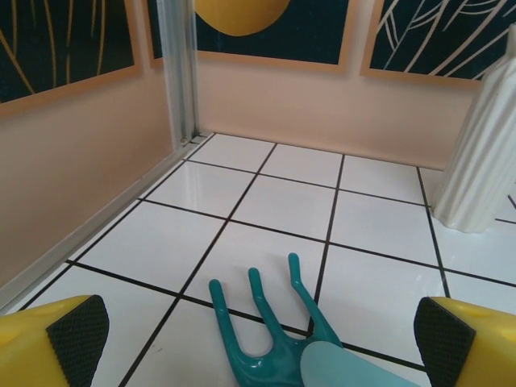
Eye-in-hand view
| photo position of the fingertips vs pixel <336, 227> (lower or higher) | lower |
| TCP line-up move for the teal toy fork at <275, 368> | right: 1.0 centimetres; down: 10.5 centimetres |
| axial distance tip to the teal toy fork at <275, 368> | 5.5 centimetres |
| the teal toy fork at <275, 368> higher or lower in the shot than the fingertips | lower |
